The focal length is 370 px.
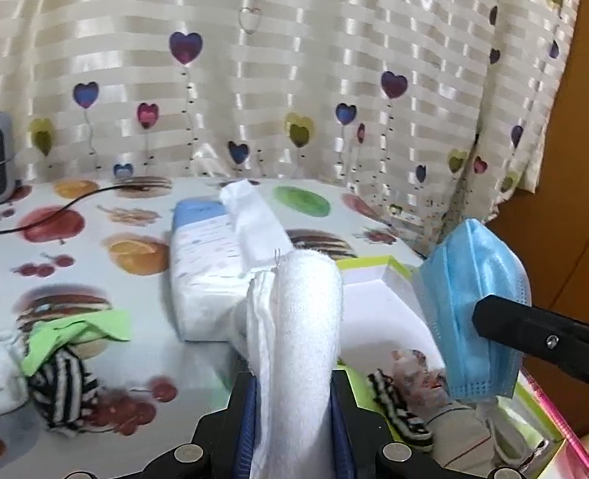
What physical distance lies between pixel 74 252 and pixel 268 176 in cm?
47.5

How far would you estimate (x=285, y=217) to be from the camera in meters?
0.521

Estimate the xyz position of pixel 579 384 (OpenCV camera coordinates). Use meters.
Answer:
(0.800, 0.368, 0.734)

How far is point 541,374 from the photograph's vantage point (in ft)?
2.791

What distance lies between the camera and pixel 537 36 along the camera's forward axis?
0.702 meters

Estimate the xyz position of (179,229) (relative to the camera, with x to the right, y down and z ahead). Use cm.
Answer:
(-10.4, -1.1, 32.1)

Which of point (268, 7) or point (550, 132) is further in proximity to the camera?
point (550, 132)

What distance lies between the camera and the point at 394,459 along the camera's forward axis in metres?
0.069

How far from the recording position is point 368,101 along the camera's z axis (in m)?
0.775

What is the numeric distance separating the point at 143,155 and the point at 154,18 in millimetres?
256

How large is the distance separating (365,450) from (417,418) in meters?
0.184

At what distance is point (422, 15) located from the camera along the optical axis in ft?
2.247

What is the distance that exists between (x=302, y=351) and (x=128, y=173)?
1.987 feet

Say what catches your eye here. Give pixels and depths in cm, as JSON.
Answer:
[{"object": "mask", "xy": [466, 309], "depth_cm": 15.0}, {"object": "tissue pack", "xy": [206, 264], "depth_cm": 27.0}, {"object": "rolled white towel", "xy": [297, 354], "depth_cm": 11.0}]

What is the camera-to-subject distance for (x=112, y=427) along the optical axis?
0.199 m

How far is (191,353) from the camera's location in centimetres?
27.5

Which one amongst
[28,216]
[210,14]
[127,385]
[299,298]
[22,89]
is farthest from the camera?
[210,14]

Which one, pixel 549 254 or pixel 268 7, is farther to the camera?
pixel 549 254
